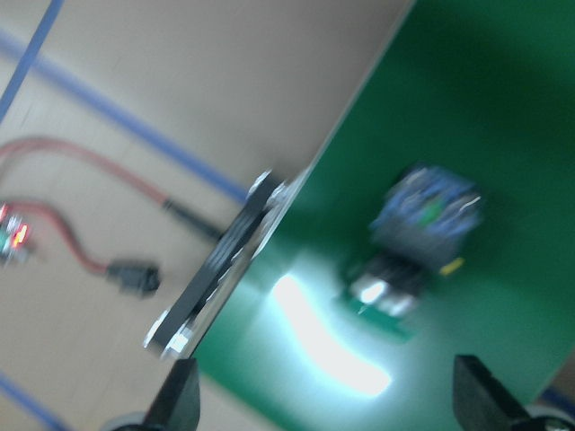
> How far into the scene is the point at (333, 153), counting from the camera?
I'd say 20.8 centimeters.
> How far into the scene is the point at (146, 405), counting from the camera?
I'd say 30.8 centimeters.
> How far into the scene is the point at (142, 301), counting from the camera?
I'd say 30.5 centimeters.
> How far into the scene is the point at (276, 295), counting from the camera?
I'd say 21.5 centimeters.
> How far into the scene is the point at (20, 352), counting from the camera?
I'd say 32.4 centimeters.
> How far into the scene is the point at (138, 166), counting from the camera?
I'd say 30.1 centimeters.
